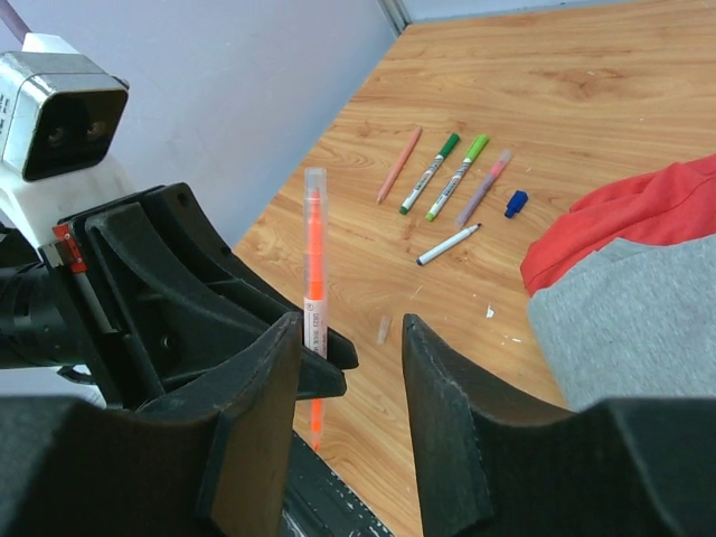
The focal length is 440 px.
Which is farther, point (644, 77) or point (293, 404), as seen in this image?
point (644, 77)

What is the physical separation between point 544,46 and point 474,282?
0.392 meters

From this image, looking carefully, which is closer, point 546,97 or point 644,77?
point 644,77

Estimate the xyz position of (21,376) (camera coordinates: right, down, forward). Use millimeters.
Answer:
(-519, 173, 671)

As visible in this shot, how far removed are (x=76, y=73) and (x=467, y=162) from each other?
48.2 cm

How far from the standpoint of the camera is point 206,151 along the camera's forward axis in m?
0.748

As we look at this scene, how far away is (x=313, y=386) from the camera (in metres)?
0.189

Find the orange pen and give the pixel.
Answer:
[313,252]

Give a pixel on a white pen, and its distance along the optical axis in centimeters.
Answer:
[448, 245], 51.7 centimeters

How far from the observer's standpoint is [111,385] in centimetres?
18.3

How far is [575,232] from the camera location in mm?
411

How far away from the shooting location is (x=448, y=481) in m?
0.075

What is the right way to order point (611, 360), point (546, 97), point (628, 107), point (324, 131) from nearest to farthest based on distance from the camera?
1. point (611, 360)
2. point (628, 107)
3. point (546, 97)
4. point (324, 131)

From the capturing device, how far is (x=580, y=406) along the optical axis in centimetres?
33.7

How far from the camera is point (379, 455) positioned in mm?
431

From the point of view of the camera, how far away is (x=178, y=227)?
0.650 feet

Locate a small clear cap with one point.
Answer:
[383, 328]

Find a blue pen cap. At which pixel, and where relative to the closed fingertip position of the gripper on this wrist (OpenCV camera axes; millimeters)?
(516, 203), offset (189, -91, 343)

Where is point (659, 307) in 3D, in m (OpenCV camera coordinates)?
(0.236, 0.032, 0.333)

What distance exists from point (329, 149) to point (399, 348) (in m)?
0.432
